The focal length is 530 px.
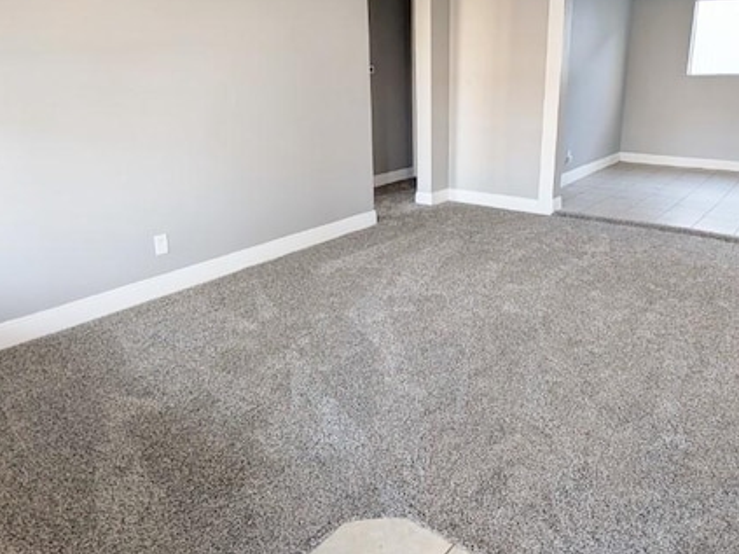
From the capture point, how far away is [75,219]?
285cm

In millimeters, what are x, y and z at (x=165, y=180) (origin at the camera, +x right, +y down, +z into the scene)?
(-1126, -555, 3123)

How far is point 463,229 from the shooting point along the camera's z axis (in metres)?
4.22

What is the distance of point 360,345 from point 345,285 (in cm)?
74

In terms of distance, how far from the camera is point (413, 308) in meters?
2.94

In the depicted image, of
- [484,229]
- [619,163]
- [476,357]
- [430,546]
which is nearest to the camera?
[430,546]

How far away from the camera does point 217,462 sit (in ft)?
6.24

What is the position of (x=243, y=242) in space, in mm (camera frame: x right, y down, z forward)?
(-799, -245, 3608)

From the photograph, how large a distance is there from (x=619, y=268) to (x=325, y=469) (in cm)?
239

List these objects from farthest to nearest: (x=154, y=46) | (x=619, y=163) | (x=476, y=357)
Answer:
(x=619, y=163) > (x=154, y=46) > (x=476, y=357)

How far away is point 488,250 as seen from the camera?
12.3ft

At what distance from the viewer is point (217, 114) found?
324cm

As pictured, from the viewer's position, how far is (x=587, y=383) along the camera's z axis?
85.1 inches

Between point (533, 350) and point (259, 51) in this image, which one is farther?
point (259, 51)

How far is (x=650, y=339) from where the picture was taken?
2.44 meters

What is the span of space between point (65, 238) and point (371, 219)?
2203 mm

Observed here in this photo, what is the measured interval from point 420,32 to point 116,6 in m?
2.60

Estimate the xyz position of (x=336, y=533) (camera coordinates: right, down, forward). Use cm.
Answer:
(-8, 71, 159)

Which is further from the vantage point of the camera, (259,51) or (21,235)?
(259,51)

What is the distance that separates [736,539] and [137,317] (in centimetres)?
277

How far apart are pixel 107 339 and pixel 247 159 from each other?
1.33 metres

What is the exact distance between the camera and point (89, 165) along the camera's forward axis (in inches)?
111

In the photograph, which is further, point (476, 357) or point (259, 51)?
point (259, 51)
